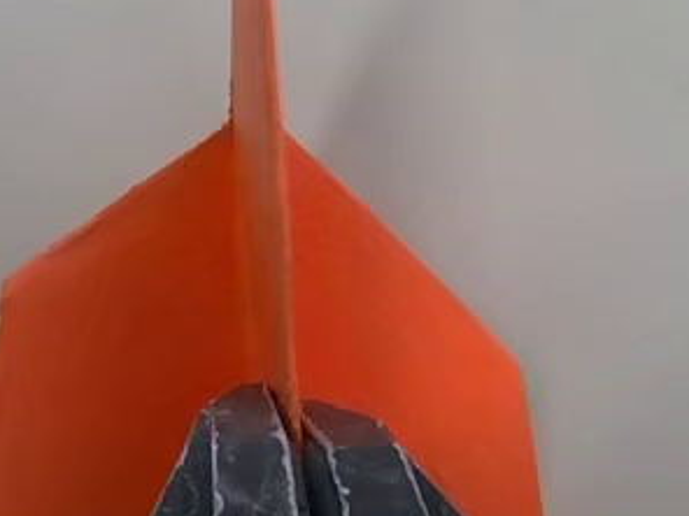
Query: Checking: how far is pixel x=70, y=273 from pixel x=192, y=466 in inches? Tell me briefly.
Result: 3.3 inches
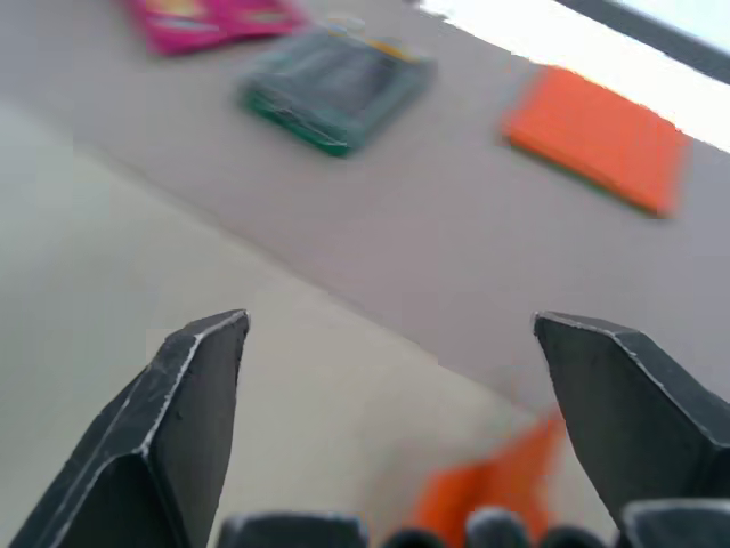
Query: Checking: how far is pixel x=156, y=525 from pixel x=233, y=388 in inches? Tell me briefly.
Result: 1.3 inches
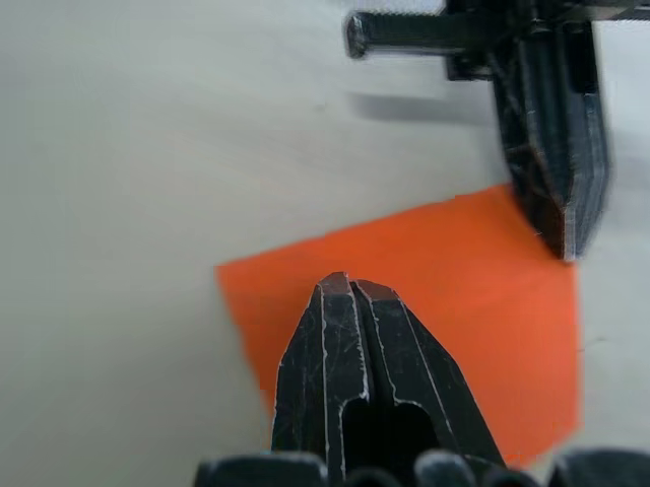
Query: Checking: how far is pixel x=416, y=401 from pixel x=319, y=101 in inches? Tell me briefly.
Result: 4.8 inches
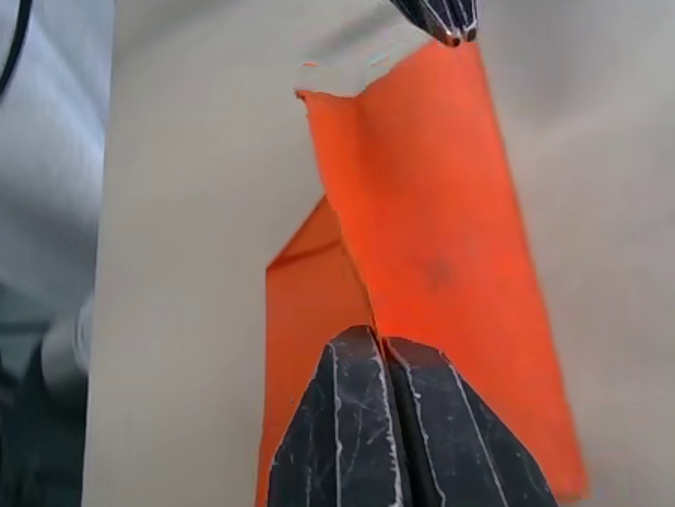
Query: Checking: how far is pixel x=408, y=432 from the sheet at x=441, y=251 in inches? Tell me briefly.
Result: 2.8 inches
